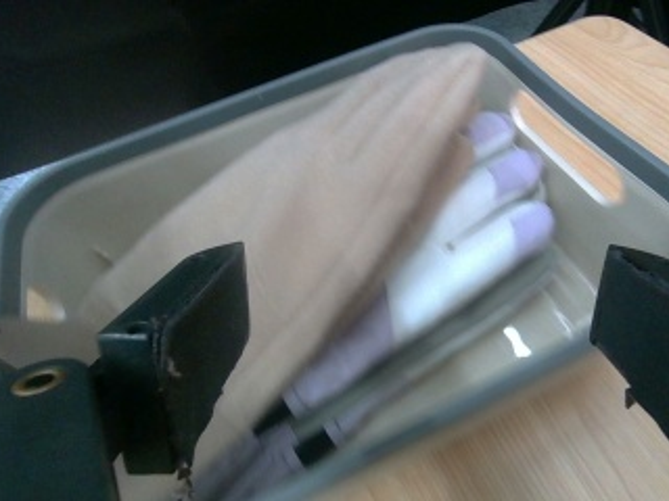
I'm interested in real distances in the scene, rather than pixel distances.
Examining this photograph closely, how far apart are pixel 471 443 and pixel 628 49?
34.5 centimetres

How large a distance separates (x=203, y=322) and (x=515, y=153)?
19.6 cm

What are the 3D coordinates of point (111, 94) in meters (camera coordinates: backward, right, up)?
(-1.053, -0.491, 0.346)

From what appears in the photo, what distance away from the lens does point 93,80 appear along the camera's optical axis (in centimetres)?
102.1

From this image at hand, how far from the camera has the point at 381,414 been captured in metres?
0.222

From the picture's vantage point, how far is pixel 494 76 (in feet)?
0.828

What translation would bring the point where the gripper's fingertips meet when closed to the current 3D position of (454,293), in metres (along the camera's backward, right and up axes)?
(-0.078, 0.032, -0.012)

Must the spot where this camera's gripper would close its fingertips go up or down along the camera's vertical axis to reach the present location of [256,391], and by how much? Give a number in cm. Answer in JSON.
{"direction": "down", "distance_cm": 4.7}

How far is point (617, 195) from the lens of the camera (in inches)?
7.81

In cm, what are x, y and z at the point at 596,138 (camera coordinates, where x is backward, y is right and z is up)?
(-19.4, 11.8, 5.1)

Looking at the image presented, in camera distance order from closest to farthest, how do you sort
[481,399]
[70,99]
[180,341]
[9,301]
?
[180,341] < [481,399] < [9,301] < [70,99]

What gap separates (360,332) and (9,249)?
0.163 meters

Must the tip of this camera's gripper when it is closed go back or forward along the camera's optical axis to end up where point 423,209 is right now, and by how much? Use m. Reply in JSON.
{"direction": "forward", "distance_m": 0.090}

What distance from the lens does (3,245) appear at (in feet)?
0.708

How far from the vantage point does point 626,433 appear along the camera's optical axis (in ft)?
0.643

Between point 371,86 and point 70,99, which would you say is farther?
point 70,99

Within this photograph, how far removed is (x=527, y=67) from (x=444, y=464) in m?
0.201

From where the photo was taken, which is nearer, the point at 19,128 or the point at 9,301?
the point at 9,301

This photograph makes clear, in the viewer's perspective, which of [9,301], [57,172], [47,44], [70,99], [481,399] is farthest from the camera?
[70,99]

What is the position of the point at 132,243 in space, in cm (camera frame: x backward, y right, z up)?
(-27.2, -11.5, 0.4)

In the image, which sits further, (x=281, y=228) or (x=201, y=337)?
(x=281, y=228)

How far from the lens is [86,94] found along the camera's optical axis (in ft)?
3.408

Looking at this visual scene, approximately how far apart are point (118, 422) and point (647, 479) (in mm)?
216

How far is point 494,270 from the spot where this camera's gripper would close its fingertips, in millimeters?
98

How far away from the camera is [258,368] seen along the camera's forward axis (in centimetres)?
17.9

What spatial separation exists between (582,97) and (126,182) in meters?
0.318

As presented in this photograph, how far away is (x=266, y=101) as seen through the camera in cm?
25.3
